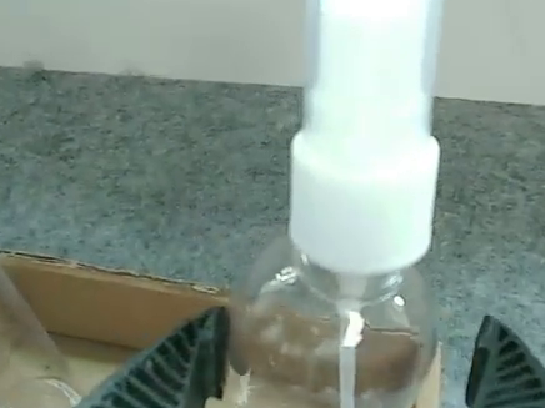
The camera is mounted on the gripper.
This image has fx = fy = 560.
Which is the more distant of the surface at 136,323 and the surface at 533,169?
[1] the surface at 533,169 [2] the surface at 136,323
[1] the surface at 533,169
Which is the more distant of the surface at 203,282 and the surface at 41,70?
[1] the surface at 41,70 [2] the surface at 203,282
[1] the surface at 41,70
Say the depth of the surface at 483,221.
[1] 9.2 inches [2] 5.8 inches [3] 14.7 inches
[1] 9.2 inches
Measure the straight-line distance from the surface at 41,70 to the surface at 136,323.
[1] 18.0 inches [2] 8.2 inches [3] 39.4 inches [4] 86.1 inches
[2] 8.2 inches
